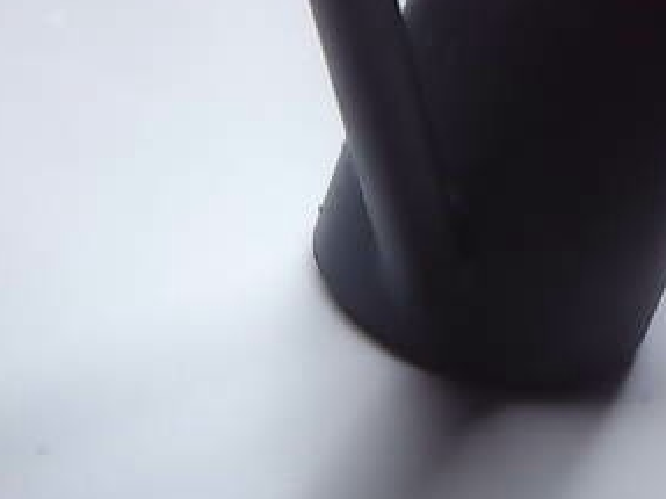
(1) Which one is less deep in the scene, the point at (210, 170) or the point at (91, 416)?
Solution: The point at (91, 416).
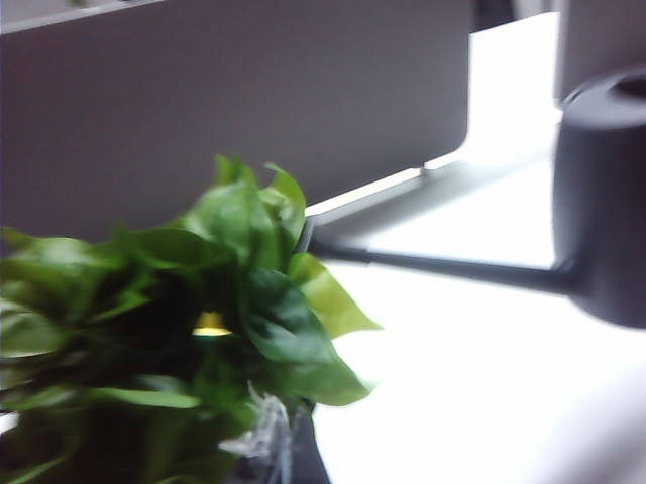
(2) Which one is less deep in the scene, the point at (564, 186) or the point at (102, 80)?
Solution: The point at (564, 186).
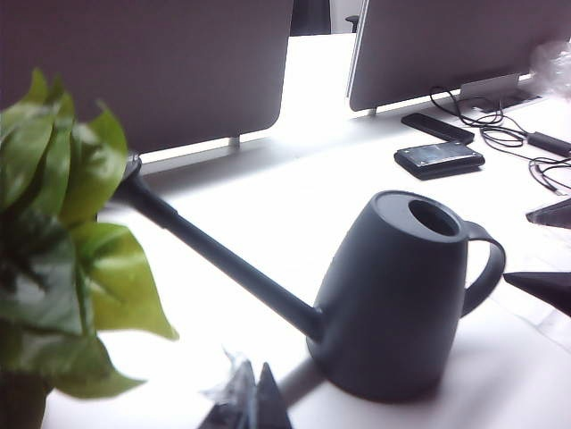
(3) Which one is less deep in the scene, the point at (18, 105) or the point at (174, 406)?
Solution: The point at (18, 105).
